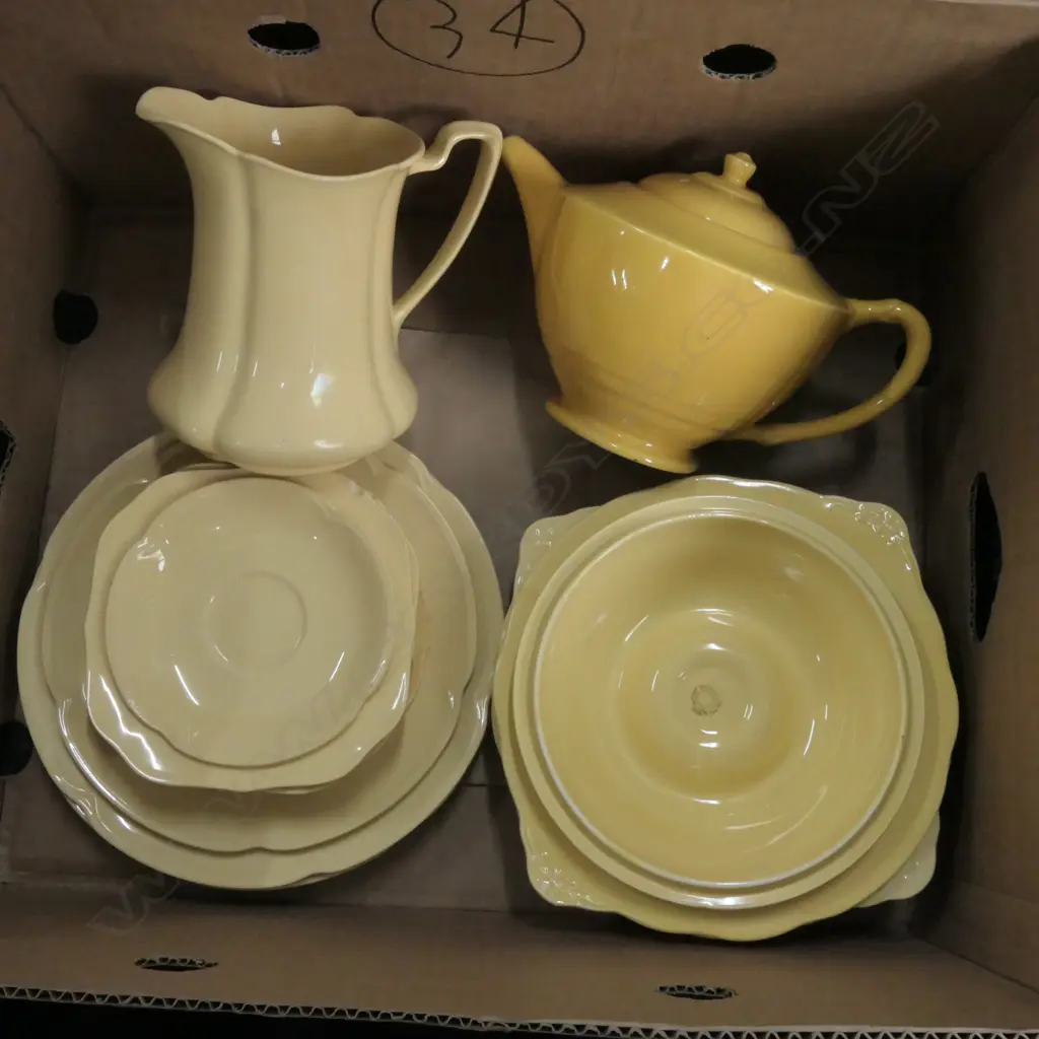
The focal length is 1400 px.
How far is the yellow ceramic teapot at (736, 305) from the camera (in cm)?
74.5
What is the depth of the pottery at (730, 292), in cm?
74.5
